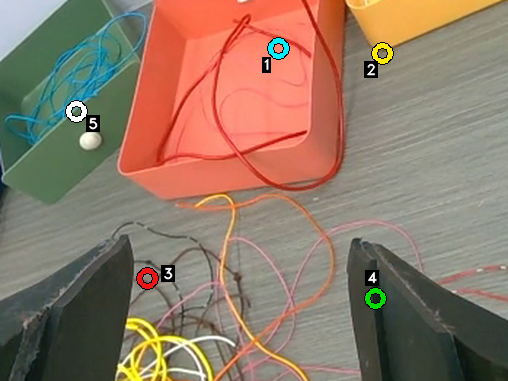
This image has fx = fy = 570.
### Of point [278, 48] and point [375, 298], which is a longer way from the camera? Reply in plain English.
Point [278, 48] sits farther back.

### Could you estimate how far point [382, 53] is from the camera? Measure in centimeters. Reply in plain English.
Approximately 48.5 cm.

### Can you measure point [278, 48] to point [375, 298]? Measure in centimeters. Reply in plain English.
About 44.5 cm, straight-line.

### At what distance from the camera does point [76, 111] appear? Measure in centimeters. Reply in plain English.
Its depth is about 54.3 cm.

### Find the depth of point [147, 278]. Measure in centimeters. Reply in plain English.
50.4 cm from the camera.

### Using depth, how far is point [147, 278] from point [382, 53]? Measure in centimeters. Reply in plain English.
About 28.2 cm.

